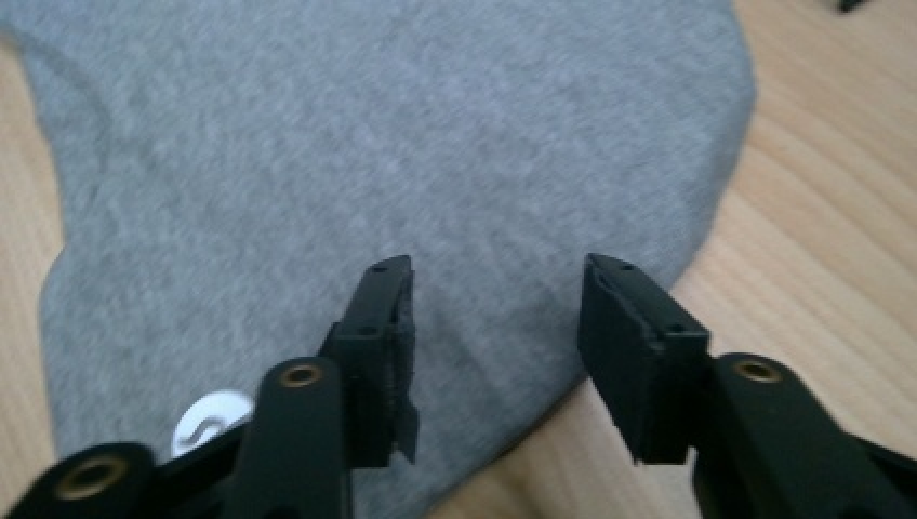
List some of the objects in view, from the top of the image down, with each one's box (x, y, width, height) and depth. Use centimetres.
1. gray cloth: [0, 0, 755, 517], 13.2 cm
2. black object: [577, 255, 340, 264], 6.1 cm
3. black object: [9, 257, 411, 262], 6.6 cm

